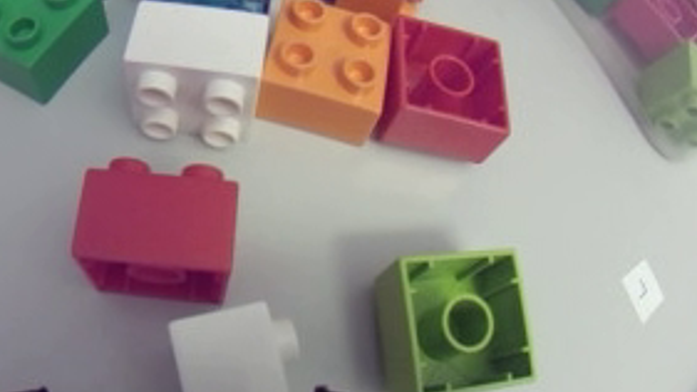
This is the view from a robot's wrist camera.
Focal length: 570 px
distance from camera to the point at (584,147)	18.4 cm
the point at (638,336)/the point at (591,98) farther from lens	the point at (591,98)
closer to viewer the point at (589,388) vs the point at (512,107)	the point at (589,388)
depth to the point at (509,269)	13.2 cm
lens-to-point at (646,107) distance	19.0 cm
